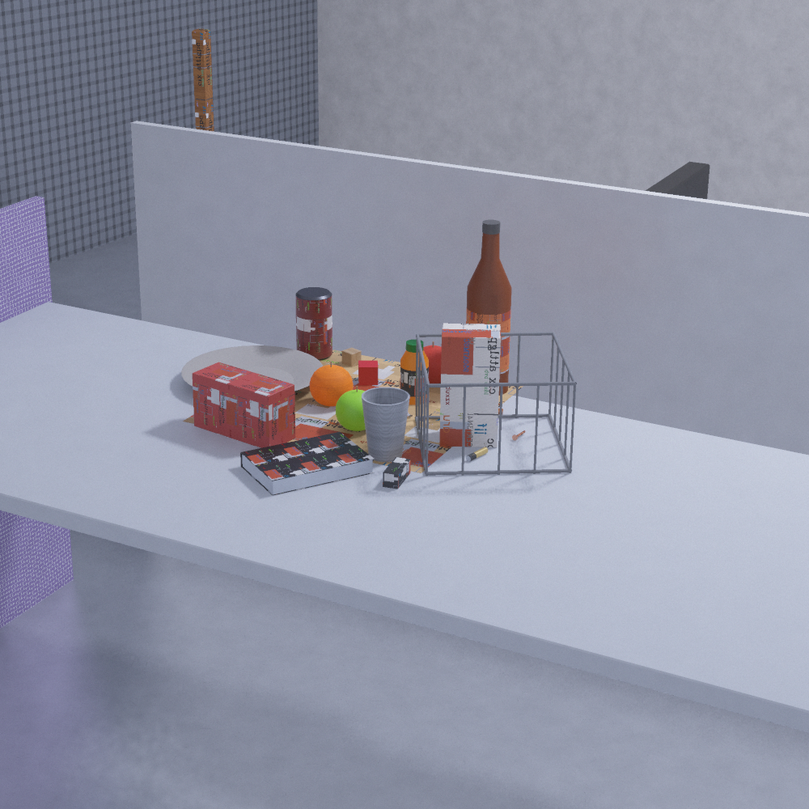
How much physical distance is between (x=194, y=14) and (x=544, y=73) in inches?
51.03

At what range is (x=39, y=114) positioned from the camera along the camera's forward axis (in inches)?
211.94

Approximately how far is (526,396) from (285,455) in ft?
2.62

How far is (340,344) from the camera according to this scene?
336.8 cm

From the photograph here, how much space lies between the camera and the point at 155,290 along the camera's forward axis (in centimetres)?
355.0

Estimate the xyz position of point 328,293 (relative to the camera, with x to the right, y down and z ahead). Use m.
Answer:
(-0.136, -0.201, 2.949)

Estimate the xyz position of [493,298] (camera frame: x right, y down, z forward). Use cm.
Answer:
(15.0, -17.9, 275.4)

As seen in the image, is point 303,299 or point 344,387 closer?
point 344,387

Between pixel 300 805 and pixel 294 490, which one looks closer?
pixel 294 490

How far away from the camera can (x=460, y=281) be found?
3183 mm

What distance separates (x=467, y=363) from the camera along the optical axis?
257.0 centimetres

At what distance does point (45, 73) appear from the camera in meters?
5.37

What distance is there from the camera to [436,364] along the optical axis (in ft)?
9.30

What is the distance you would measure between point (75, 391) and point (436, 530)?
80.2 centimetres

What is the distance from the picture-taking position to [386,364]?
2962 millimetres

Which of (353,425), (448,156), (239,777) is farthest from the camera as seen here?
(448,156)

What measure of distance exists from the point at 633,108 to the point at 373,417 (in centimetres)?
363.9
